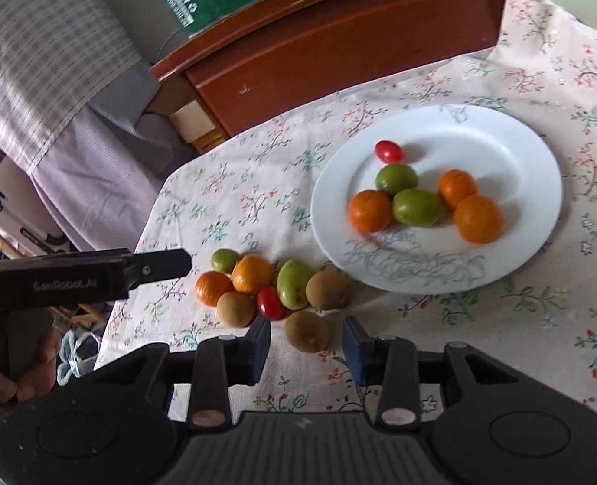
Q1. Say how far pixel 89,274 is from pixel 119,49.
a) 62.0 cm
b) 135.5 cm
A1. a)

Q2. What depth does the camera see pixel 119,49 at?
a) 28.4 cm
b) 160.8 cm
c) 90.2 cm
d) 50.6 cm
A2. d)

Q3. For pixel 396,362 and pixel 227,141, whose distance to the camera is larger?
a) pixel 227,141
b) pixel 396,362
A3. a)

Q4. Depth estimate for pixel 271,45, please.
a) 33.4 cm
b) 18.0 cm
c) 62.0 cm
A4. a)

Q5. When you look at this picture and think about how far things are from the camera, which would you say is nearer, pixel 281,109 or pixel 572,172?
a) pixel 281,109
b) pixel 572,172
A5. b)

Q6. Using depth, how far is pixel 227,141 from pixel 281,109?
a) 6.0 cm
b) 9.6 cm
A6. b)

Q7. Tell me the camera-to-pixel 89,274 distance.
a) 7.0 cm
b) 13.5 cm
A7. b)

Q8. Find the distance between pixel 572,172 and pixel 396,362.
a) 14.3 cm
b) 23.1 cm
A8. b)

